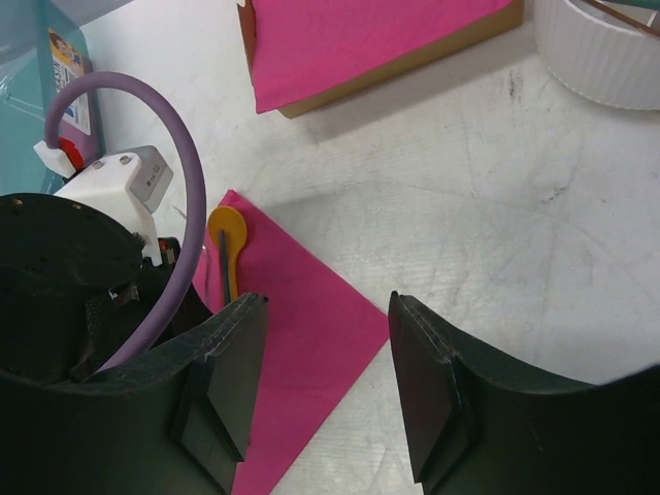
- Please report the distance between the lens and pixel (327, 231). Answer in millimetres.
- 344 mm
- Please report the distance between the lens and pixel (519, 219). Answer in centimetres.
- 28.7 cm
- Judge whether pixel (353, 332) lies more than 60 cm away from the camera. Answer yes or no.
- no
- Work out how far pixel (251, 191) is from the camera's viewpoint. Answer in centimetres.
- 38.2 cm
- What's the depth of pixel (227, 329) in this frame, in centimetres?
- 10.4 cm
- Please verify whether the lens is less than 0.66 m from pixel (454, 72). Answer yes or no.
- yes
